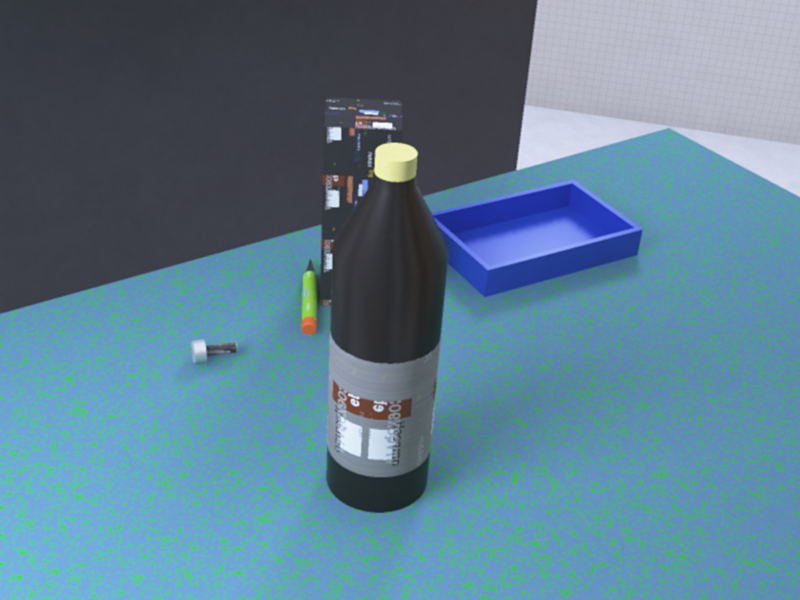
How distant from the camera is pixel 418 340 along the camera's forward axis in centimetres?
86.2

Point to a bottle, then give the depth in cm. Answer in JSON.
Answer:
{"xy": [385, 340], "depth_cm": 85.3}

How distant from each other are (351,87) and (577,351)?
0.687 meters

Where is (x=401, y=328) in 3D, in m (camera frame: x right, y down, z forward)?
(0.001, 0.021, 0.848)

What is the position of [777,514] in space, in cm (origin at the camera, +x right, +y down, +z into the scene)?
(32.3, 18.4, 97.6)

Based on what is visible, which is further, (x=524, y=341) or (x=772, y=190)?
(x=772, y=190)

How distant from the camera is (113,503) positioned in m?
0.942

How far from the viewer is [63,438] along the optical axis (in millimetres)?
1005

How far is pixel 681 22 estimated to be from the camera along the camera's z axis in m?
3.495

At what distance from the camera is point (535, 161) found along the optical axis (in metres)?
3.409

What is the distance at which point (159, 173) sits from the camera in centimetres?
156.6

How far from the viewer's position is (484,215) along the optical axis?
4.426 ft

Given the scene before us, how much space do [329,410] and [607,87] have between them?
2.926m

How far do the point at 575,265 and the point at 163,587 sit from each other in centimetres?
61.6

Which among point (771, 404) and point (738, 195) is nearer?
point (771, 404)

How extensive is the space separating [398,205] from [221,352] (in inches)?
14.09

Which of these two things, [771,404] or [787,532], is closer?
[787,532]

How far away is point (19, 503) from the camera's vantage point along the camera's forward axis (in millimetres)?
936

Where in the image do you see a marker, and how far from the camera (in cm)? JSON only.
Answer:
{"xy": [309, 301], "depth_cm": 118.1}
